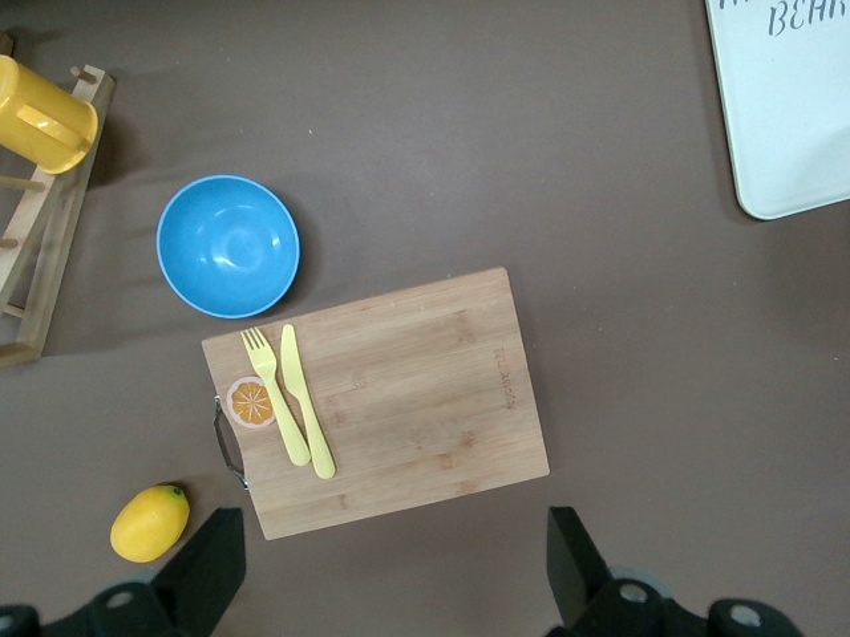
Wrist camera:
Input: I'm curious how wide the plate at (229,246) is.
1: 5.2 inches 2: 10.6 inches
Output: 1: 5.2 inches
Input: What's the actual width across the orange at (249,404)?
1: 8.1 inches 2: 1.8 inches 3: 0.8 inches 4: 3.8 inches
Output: 2: 1.8 inches
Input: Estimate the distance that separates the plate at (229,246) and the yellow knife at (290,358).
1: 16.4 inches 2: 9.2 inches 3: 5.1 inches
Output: 3: 5.1 inches
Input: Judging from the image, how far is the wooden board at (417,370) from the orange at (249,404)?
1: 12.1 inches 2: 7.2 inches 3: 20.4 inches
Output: 2: 7.2 inches
